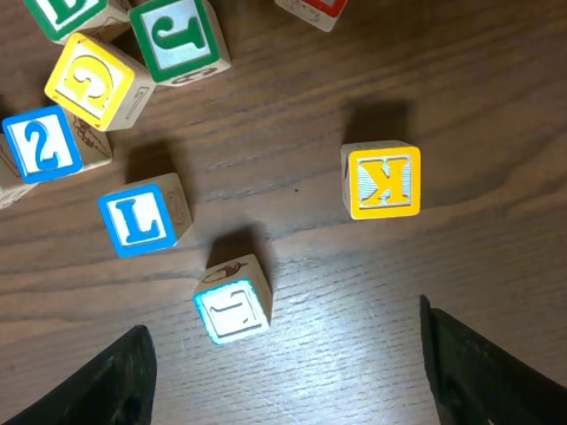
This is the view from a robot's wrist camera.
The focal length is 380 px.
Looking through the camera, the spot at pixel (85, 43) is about 15.2 centimetres away.
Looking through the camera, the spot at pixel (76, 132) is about 16.6 centimetres away.
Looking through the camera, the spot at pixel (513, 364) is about 6.7 centimetres away.
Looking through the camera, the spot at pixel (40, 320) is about 22.2 centimetres away.
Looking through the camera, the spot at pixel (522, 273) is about 20.7 centimetres away.
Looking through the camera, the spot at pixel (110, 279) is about 21.4 centimetres away.
